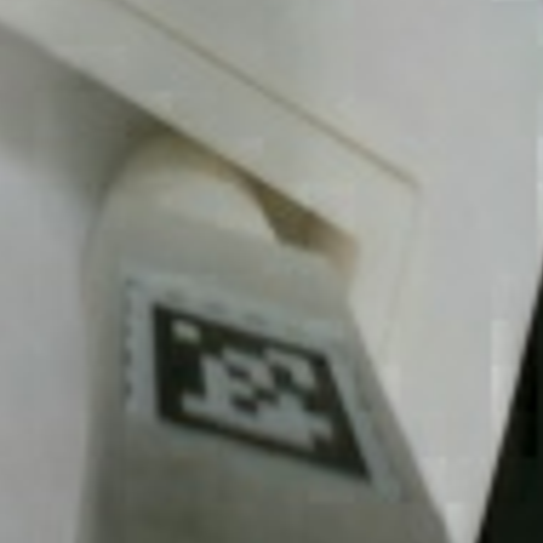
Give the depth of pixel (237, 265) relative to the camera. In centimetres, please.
11.3 cm
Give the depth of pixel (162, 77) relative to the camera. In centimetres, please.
12.3 cm
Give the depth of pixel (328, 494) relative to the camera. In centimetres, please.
7.8 cm
